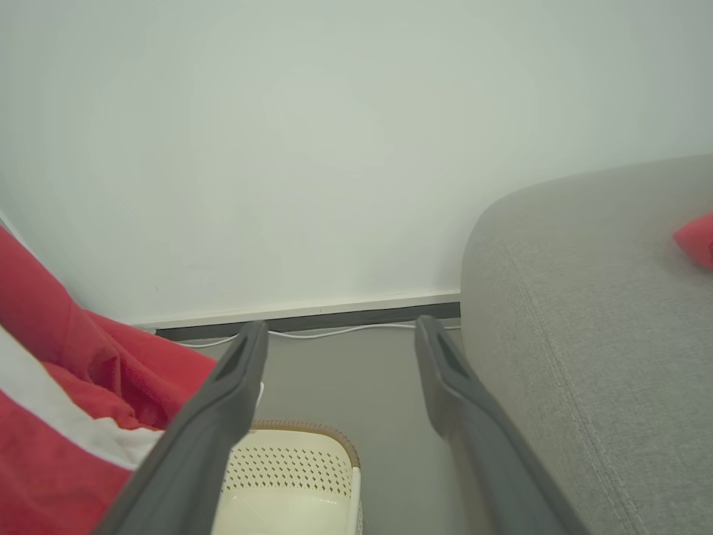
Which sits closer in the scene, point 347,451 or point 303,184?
point 347,451

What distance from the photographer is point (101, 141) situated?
624 mm

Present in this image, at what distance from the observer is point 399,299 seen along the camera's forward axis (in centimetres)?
79.5

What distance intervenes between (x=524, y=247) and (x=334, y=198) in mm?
370

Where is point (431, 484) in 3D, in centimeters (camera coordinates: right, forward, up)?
(10.3, 51.8, -30.2)

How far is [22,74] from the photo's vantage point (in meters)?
0.560

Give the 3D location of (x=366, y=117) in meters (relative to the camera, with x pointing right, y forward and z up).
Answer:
(0.015, 0.578, 0.234)

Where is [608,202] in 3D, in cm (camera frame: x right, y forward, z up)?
(25.6, 38.7, 6.6)

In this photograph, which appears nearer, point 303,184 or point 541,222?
point 541,222

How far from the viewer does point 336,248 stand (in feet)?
2.409

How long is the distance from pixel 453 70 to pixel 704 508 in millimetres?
534

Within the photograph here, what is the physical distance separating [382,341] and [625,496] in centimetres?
58.9

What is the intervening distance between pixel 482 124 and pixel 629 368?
0.441 meters

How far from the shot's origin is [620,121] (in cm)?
55.6

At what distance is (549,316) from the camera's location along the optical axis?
0.982 ft

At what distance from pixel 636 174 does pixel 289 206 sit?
1.675 ft

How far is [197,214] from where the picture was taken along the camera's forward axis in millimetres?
704

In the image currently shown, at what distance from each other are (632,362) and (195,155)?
656 millimetres

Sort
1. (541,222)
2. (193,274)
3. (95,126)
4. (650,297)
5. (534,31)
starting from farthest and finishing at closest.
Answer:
(193,274) > (95,126) > (534,31) > (541,222) > (650,297)

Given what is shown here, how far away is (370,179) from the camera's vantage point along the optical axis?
25.22 inches

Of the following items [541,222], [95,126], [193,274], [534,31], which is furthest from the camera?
[193,274]

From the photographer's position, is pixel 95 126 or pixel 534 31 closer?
pixel 534 31

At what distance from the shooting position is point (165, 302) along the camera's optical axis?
0.857 meters
